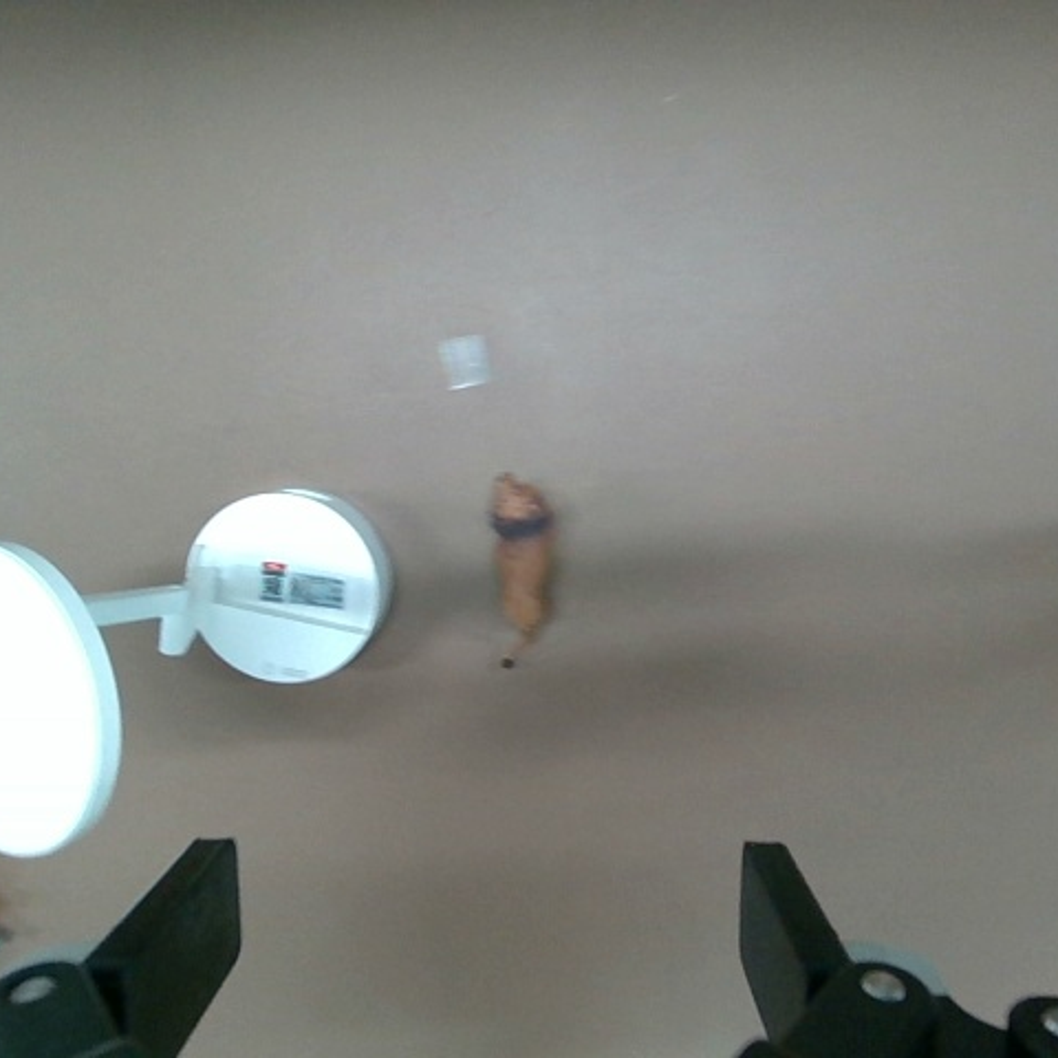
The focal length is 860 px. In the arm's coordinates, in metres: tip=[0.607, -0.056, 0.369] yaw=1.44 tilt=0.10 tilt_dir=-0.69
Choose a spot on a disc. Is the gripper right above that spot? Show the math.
Disc: pixel (12, 695)
Going straight down, the gripper lands at: (562, 533)
Error right in the picture ≈ -0.192 m
Error up in the picture ≈ -0.015 m
Picture right, in the arm's axes = (cos(yaw), sin(yaw)) = (cos(1.44), sin(1.44)) = (0.130, 0.991)
Picture up, in the arm's axes = (-sin(yaw), cos(yaw)) = (-0.991, 0.130)
Move = error right × picture right + error up × picture up = -0.192 × (0.130, 0.991) + (-0.015) × (-0.991, 0.130) = (-0.010, -0.192) m
Goal = tip + move = (0.607, -0.056) + (-0.010, -0.192) = (0.597, -0.248) m
Distance to move = √((-0.010)² + (-0.192)²) = 0.192 m
Lined up (within 0.02 m)? 0.192 ≥ 0.02, so no
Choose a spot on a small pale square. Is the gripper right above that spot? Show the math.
Small pale square: pixel (468, 362)
Going straight down, the gripper lands at: (562, 533)
Error right in the picture ≈ -0.055 m
Error up in the picture ≈ 0.107 m
Picture right, in the arm's axes = (cos(yaw), sin(yaw)) = (cos(1.44), sin(1.44)) = (0.130, 0.991)
Picture up, in the arm's axes = (-sin(yaw), cos(yaw)) = (-0.991, 0.130)
Move = error right × picture right + error up × picture up = -0.055 × (0.130, 0.991) + 0.107 × (-0.991, 0.130) = (-0.113, -0.041) m
Goal = tip + move = (0.607, -0.056) + (-0.113, -0.041) = (0.494, -0.097) m
Distance to move = √((-0.113)² + (-0.041)²) = 0.120 m
Lined up (within 0.02 m)? 0.120 ≥ 0.02, so no
